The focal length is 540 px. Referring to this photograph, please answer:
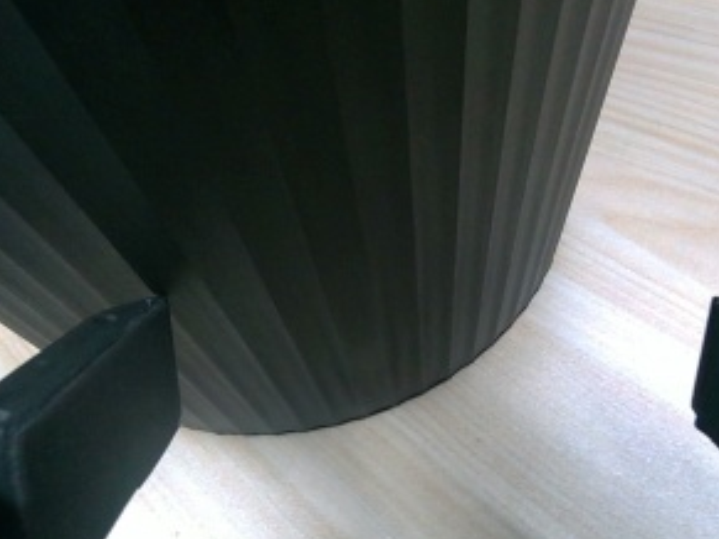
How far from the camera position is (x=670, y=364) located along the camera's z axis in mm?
148

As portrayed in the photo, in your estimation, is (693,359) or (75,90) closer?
(75,90)

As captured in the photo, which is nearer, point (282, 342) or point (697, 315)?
point (282, 342)

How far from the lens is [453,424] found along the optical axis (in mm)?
148

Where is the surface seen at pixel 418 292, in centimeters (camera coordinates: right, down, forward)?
(1.1, 0.4, 9.9)

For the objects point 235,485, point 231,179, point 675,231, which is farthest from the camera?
point 675,231

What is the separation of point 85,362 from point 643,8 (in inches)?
11.82

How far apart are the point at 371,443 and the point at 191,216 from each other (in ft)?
0.313

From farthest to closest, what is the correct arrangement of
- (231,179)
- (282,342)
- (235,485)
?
1. (235,485)
2. (282,342)
3. (231,179)

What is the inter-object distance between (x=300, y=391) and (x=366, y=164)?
0.074 metres

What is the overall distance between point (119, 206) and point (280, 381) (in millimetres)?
65

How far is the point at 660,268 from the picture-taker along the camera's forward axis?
0.169 meters

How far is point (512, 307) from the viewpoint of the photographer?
152 mm

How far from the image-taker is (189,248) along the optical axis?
0.077m

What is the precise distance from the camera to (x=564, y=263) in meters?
0.176

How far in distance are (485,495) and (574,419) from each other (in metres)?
0.033

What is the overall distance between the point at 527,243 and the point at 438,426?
0.060m

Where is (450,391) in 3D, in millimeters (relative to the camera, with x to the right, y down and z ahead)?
(27, 35, 154)

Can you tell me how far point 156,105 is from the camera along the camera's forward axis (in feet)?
0.194

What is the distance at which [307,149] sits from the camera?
67 mm

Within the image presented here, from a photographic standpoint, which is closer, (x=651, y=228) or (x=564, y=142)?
(x=564, y=142)

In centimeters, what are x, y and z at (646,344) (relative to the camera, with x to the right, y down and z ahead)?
(8.5, 2.2, 15.3)

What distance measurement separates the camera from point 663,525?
0.124 metres
